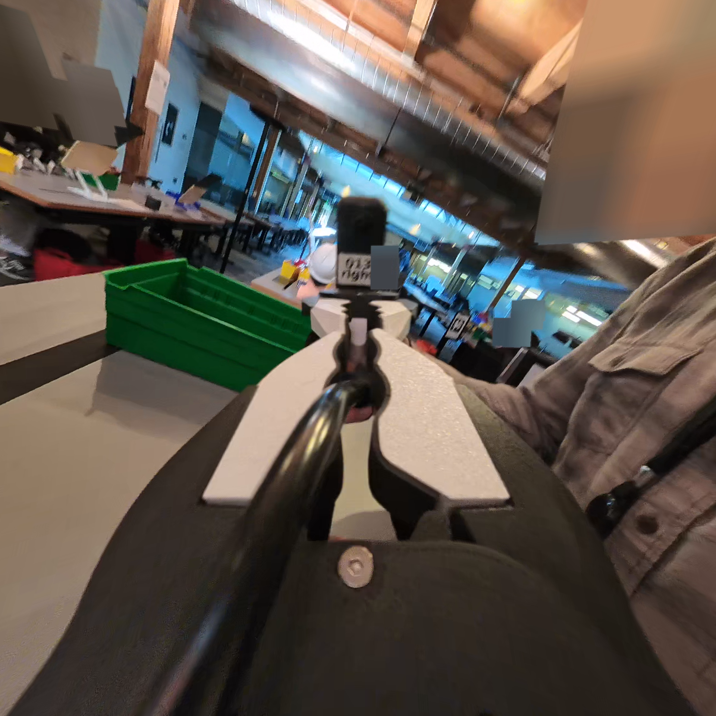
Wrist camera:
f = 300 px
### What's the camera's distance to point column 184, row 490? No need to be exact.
approx. 0.06 meters

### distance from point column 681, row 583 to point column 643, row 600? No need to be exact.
approx. 0.03 meters

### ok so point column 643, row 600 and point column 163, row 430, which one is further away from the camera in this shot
point column 163, row 430

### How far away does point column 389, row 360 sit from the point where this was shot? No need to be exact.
approx. 0.10 meters

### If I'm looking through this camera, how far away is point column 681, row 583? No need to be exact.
approx. 0.18 meters

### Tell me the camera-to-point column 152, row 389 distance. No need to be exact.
approx. 0.38 meters

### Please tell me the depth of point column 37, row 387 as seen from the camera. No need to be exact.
approx. 0.31 meters

